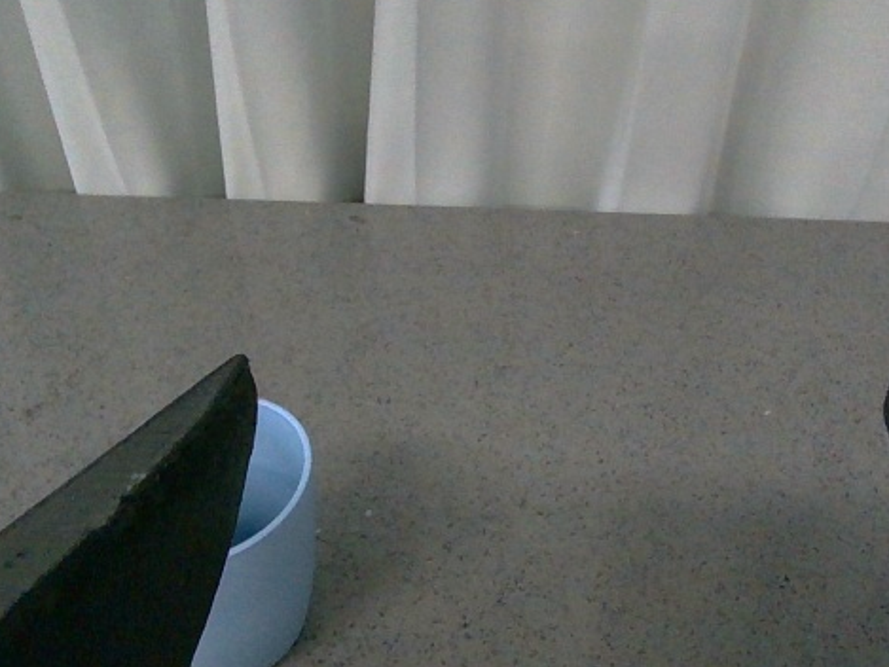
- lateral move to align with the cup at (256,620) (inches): left 4.0
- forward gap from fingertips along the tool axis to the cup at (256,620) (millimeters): 98
